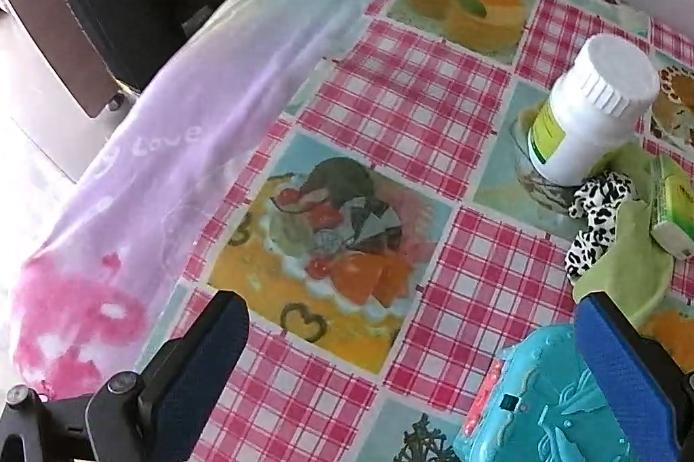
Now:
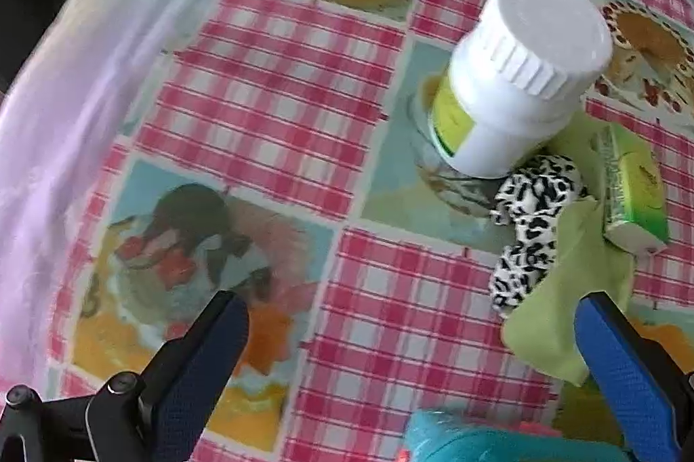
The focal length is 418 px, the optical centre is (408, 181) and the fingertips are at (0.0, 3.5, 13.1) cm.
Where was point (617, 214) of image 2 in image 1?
[661, 216]
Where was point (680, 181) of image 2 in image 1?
out of view
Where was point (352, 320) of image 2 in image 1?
[459, 274]
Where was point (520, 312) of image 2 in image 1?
[586, 279]
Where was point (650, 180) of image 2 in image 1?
[688, 198]
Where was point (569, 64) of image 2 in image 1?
[631, 93]
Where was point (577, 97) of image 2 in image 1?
[635, 121]
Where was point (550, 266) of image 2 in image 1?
[611, 244]
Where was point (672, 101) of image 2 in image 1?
out of view
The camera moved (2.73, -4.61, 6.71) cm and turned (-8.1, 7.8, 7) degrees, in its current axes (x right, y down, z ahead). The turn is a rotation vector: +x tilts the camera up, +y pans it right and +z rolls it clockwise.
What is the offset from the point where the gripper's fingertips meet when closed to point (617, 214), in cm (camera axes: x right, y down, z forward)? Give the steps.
In image 1: (661, 216)
Lens distortion: noticeable, but triangulation still works here
With the camera's turn undone = (661, 216) rotated by (8.1, -7.8, -7) degrees = (588, 131)
Disparity in y = 131 - 214 = -83 px
Pixels from centre = 131 - 181 = -50 px
Depth = (focal length × move down - pixels from centre × move ahead) / disparity = (418 × (-4.61) - (-50) × 6.71) / (-83) = (-1926.98 - (-335.5)) / (-83) = -1591.48 / (-83) = 19.2 cm
Right of the camera ≈ 10.5 cm
Down from the camera ≈ 1.7 cm
From the fingertips = (right, down, depth) - fingertips = (10.5, 1.7, 19.2) - (0.0, 3.5, 13.1) = (10.5, -1.8, 6.1) cm
Between the fingers? no
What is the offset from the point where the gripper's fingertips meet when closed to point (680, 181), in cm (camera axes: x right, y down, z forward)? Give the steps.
In image 1: out of view, so can't triangulate
Depth by eye ≈ 24.3 cm
Right of the camera ≈ 18.7 cm
Down from the camera ≈ 0.0 cm
From the fingertips = (right, down, depth) - fingertips = (18.7, 0.0, 24.3) - (0.0, 3.5, 13.1) = (18.7, -3.5, 11.2) cm
Between the fingers? no
